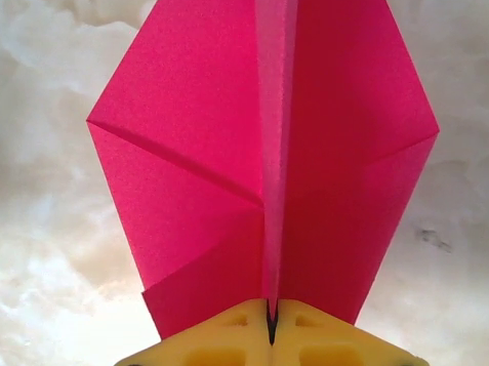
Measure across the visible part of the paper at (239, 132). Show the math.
Actual span ≈ 9.9 cm
Edge pixels: (106, 175), (416, 76)
Span in pixels = sqrt((416 - 106)^2 + (175 - 76)^2) = 325 px
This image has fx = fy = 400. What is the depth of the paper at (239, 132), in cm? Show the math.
Depth = focal length * actual span / span in pixels = 400 * 9.9 / 325 = 12.2 cm
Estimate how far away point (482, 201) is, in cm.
14.9
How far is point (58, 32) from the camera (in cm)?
17.5
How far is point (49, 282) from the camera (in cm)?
17.5
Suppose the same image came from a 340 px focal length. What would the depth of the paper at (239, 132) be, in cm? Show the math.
Depth = focal length * actual span / span in pixels = 340 * 9.9 / 325 = 10.4 cm
